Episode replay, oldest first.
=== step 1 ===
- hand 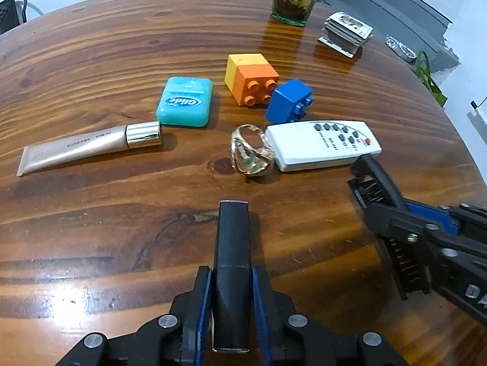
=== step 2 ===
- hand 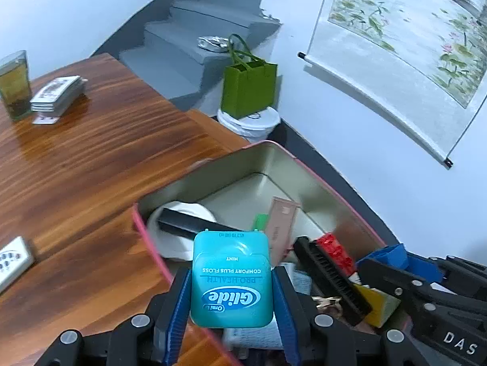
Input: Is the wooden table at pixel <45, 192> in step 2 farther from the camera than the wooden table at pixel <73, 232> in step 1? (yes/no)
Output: yes
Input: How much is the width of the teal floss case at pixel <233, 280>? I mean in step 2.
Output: approximately 3.7 cm
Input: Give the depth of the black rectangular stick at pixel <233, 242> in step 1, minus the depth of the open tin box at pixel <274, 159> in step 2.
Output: -16.8 cm
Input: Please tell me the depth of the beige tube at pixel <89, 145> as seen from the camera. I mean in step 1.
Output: approximately 15.0 cm
